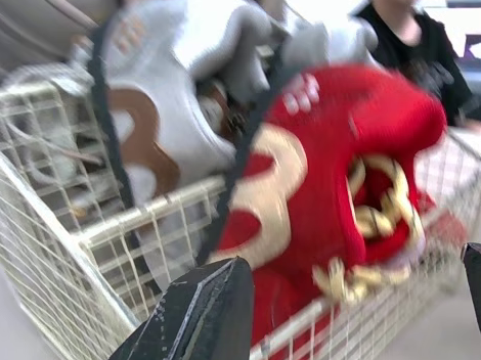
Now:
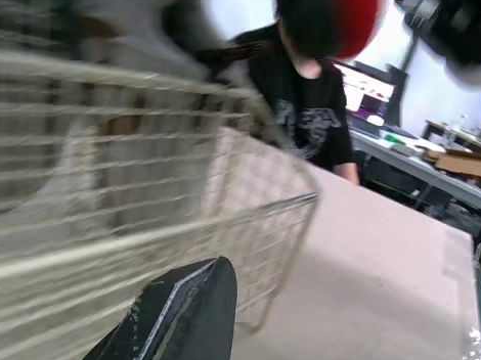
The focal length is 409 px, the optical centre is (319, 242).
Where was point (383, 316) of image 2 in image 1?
out of view
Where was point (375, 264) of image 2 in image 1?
out of view
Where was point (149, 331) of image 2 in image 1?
on the gripper
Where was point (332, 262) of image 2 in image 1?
out of view
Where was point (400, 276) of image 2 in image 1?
out of view
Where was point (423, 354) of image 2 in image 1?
out of view
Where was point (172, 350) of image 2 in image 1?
on the gripper
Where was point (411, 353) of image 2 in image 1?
out of view
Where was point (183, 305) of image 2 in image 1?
on the gripper
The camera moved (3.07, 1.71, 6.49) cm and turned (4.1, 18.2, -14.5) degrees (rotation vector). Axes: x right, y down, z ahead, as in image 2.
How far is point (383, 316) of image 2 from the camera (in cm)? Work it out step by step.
In image 1: out of view, so can't triangulate
Estimated depth ≈ 34.5 cm
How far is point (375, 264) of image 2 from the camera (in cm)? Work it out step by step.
In image 1: out of view, so can't triangulate
Estimated depth ≈ 43.8 cm
